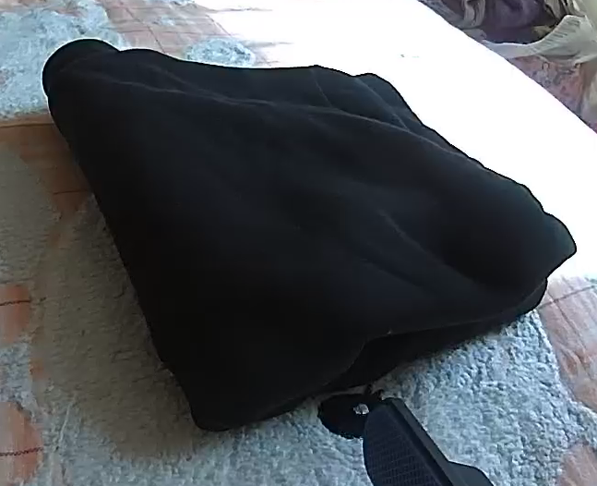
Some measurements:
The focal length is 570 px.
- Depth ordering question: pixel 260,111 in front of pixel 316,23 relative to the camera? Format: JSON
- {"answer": true}
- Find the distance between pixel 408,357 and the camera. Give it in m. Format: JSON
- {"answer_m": 0.246}
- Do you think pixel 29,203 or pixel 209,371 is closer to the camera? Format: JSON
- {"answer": "pixel 209,371"}
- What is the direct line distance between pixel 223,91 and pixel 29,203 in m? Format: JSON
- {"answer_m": 0.125}
